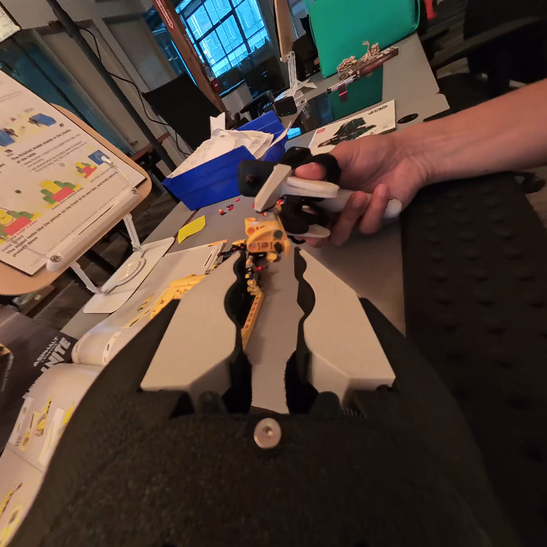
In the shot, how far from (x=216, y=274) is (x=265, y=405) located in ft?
0.491

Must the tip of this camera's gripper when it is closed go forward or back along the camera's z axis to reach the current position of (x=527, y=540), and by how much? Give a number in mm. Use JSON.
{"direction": "back", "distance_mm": 57}

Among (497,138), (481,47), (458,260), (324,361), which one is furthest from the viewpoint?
(481,47)

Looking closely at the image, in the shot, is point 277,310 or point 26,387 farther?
point 26,387

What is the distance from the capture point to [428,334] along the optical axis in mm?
165

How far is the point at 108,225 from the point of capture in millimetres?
438

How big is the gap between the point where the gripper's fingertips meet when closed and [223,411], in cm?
10.8

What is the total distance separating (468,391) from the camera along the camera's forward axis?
13.4 centimetres

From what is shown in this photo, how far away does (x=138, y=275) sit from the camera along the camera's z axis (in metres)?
0.519

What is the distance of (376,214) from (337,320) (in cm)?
17.9

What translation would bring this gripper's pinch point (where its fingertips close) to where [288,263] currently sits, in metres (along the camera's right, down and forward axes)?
(0.020, 0.000, 0.165)

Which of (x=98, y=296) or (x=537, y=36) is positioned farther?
(x=537, y=36)

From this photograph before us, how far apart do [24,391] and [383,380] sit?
1.679ft

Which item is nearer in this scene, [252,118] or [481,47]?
[481,47]

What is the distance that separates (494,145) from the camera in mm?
215

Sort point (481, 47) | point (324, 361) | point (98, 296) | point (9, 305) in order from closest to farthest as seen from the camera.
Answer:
point (324, 361) < point (98, 296) < point (481, 47) < point (9, 305)

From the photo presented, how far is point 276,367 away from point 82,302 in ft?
9.939

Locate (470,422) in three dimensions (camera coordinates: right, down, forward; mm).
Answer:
(108, 81, 125)

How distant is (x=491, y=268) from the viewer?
6.84 inches

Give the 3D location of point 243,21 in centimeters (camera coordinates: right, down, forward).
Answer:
(-64.9, -538.9, 490.8)

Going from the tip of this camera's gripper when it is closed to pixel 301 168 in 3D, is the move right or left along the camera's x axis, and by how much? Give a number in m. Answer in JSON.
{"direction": "right", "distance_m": 0.024}

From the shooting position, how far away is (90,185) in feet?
1.435

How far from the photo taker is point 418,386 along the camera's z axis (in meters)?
0.063

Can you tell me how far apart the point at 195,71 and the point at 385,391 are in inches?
194.33

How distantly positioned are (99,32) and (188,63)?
1.520 meters

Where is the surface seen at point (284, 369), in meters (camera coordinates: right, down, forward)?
(0.010, 0.090, 0.217)

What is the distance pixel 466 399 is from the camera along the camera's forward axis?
13.2 cm
